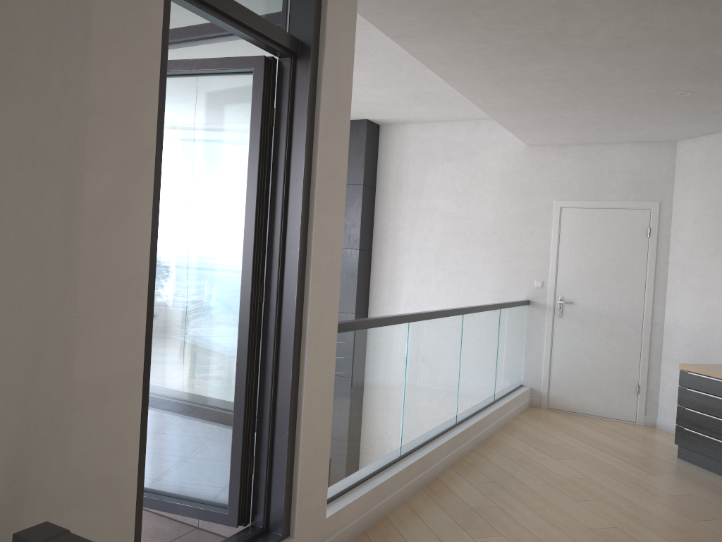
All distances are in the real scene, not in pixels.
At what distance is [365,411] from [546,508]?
4.27 ft

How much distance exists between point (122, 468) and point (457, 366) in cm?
319

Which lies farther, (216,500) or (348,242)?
(348,242)

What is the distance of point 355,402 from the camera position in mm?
3301

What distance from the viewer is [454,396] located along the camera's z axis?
15.3 feet

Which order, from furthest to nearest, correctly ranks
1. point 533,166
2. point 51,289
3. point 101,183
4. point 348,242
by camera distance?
point 348,242 → point 533,166 → point 101,183 → point 51,289

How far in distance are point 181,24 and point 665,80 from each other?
3.04m

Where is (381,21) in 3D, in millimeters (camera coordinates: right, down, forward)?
(112, -1342, 3368)

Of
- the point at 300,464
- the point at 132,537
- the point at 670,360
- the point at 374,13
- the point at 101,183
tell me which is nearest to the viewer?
the point at 101,183

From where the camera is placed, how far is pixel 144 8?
1809mm

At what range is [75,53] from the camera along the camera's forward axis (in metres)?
1.43

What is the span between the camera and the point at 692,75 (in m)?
3.93

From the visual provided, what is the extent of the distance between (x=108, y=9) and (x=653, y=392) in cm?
578

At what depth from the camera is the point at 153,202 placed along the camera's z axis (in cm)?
192

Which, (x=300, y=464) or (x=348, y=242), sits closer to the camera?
(x=300, y=464)

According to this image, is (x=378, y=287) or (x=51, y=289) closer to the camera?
(x=51, y=289)

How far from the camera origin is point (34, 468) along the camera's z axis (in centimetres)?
124

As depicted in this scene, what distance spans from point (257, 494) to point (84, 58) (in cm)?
191

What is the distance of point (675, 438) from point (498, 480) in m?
1.74

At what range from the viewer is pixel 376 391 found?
351 centimetres

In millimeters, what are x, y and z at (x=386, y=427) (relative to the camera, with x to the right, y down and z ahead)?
(151, 915, 3662)

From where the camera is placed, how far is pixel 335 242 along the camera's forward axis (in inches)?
112

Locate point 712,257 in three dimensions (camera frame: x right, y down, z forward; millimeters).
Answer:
(3041, -119, 5410)
